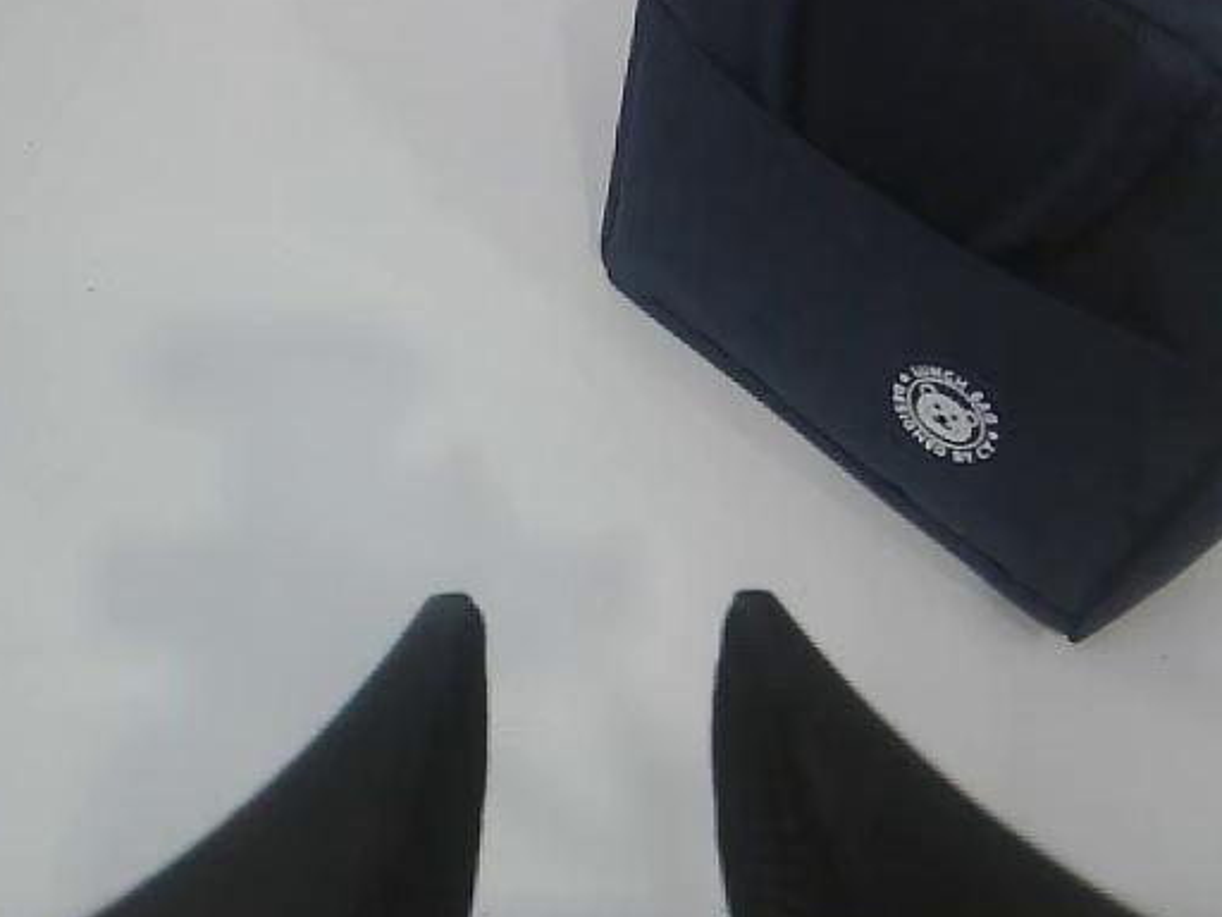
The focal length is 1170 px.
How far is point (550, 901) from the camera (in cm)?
29.8
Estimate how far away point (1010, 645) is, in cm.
34.3
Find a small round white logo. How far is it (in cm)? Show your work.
Position in the image: (946, 416)
Opposite edges: (901, 377), (994, 455)
Size in the image = √((994 − 901)² + (455 − 377)²) = 121 px
True size ≈ 3.3 cm
Distance = focal length × true size ÷ size in the image = 1170 × 3.3 ÷ 121 = 31.9 cm
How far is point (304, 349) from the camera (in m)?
0.403
